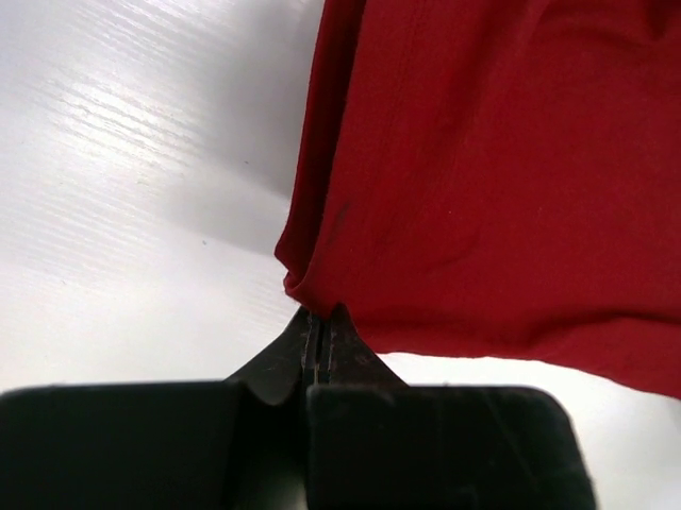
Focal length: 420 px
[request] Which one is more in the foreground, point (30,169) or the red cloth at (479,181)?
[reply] I'd say point (30,169).
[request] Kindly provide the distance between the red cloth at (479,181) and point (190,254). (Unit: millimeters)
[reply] 151 millimeters or so.
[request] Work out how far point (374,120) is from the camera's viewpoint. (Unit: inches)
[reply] The camera is 7.4 inches from point (374,120).
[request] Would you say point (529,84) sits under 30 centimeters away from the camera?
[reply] yes
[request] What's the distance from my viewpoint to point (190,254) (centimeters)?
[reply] It's roughly 20.8 centimeters from the lens.
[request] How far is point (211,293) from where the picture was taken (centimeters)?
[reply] That's 22.2 centimeters.
